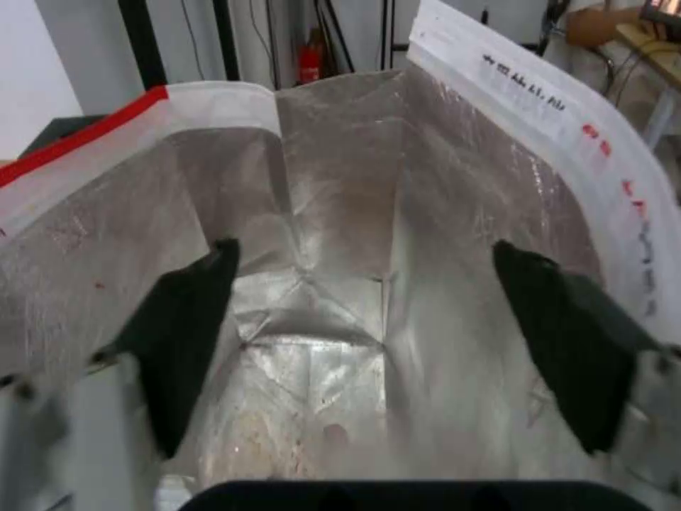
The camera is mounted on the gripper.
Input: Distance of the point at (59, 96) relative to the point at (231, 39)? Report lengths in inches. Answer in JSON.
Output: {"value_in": 28.7}
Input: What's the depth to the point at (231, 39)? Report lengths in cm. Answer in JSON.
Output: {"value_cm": 131.2}
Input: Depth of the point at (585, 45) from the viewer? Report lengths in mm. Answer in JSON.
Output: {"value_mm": 1408}
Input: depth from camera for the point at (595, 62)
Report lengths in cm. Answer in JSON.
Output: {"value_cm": 132.2}
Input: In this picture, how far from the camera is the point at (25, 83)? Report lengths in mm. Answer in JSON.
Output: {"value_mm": 696}
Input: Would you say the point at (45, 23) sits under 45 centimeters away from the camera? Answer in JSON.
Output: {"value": false}
